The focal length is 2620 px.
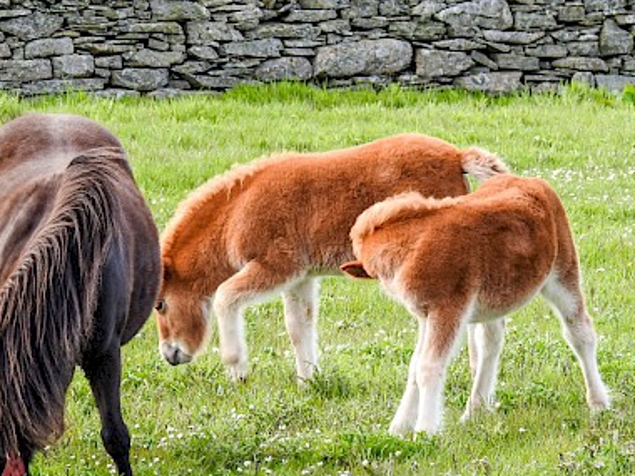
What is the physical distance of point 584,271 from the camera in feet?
64.0

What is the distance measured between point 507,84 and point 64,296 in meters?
22.0

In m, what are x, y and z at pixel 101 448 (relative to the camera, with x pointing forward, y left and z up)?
(13.14, 1.08, -1.05)

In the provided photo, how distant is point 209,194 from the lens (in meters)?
15.7

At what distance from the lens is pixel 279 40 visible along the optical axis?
104 feet

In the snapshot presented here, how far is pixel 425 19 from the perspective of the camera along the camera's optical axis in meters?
32.0

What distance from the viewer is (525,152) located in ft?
86.1

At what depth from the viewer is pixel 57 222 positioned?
11.4m

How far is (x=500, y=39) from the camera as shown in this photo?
106ft

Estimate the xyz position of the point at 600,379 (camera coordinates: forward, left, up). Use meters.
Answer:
(13.88, -1.49, -0.75)

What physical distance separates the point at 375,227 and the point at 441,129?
14.5 meters

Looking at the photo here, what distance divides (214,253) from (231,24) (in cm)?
1619

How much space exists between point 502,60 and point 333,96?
8.42 feet

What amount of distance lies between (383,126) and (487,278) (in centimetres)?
1532

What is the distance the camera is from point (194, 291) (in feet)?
50.7

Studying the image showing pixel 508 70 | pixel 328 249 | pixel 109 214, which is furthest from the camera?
pixel 508 70

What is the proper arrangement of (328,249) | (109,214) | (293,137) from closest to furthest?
(109,214), (328,249), (293,137)

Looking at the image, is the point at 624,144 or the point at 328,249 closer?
the point at 328,249

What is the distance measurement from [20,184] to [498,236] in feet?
8.72

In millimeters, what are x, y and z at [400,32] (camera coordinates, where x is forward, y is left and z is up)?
(31998, -1008, 2505)

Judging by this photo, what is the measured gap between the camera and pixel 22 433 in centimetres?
1034

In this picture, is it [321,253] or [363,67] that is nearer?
[321,253]
